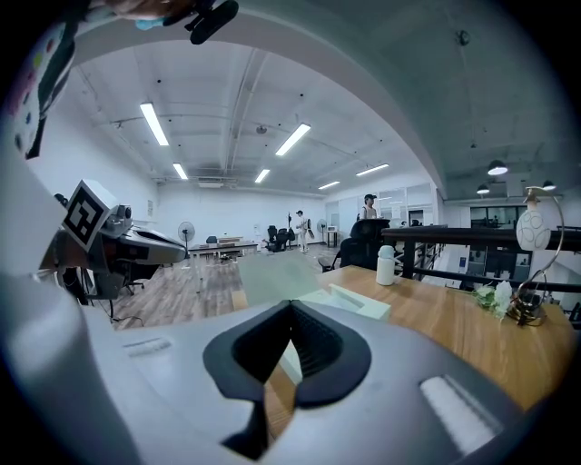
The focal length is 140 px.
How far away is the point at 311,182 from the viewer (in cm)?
669.7

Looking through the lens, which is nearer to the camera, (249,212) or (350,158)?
(350,158)

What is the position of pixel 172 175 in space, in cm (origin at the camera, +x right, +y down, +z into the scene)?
(-460.3, -224.8, 418.9)

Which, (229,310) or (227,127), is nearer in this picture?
(229,310)

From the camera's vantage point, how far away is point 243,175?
540.6cm

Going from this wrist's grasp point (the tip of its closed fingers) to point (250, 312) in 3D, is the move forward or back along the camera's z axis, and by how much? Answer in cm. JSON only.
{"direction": "back", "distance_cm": 2.1}

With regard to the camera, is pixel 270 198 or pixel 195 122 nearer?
pixel 195 122

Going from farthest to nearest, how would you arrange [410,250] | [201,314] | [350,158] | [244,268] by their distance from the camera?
[350,158], [201,314], [410,250], [244,268]

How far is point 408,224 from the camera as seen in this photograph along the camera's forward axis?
156.48 inches

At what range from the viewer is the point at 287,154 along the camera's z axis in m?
4.457

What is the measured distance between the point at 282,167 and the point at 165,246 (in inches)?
232.13

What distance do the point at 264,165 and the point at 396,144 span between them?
16.332 feet

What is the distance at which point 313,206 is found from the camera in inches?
268.42

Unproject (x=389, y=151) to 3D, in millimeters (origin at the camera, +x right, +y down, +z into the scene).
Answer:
(3668, -2986, 3906)

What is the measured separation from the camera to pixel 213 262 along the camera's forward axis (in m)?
4.123

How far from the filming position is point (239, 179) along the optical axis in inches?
211.21

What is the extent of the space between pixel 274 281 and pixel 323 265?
960mm

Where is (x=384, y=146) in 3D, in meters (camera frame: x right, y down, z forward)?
(3.448, -3.134, 3.903)

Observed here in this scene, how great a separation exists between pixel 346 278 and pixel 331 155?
517.0 cm

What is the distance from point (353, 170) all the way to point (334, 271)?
588.5 centimetres

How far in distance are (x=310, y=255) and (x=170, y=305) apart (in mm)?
4149

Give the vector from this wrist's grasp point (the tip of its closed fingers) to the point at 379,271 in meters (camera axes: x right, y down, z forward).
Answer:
(0.443, 0.135, 0.480)

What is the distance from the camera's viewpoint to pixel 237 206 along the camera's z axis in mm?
5596

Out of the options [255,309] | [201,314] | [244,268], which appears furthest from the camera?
[201,314]

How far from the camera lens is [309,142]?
12.355 feet

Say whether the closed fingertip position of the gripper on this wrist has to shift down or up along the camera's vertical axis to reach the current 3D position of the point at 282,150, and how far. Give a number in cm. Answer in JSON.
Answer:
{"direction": "up", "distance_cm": 196.5}

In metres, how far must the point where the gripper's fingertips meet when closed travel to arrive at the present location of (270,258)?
0.513
